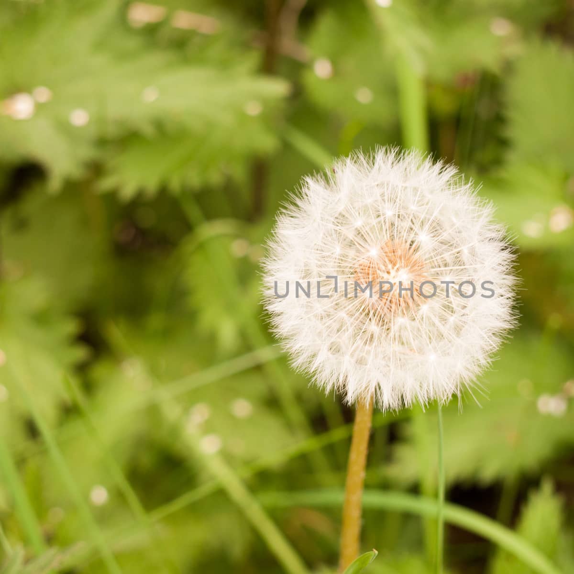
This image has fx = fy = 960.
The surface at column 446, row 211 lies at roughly 16.4cm from the camera.
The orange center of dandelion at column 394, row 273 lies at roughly 15.8cm from the camera.
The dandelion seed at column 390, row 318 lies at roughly 15.5cm from the camera.
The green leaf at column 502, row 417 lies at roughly 24.0cm from the camera.
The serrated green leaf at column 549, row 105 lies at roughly 25.1cm from the camera.
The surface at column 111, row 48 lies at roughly 22.9cm from the camera.
